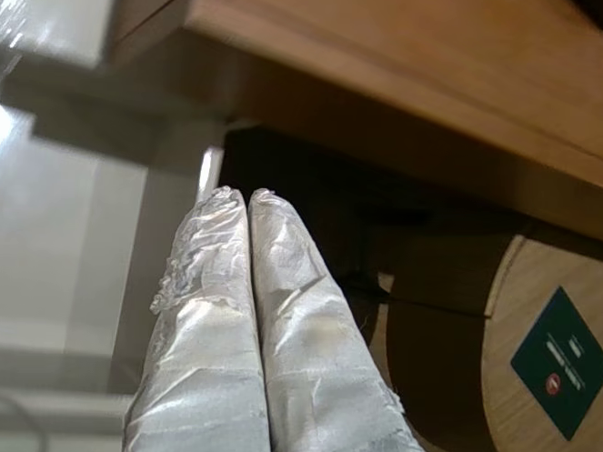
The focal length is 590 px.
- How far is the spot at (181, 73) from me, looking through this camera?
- About 0.38 meters from the camera.
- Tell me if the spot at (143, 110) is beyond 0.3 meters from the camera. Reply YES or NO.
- YES
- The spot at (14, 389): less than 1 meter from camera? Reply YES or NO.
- YES
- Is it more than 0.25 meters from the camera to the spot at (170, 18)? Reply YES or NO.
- YES
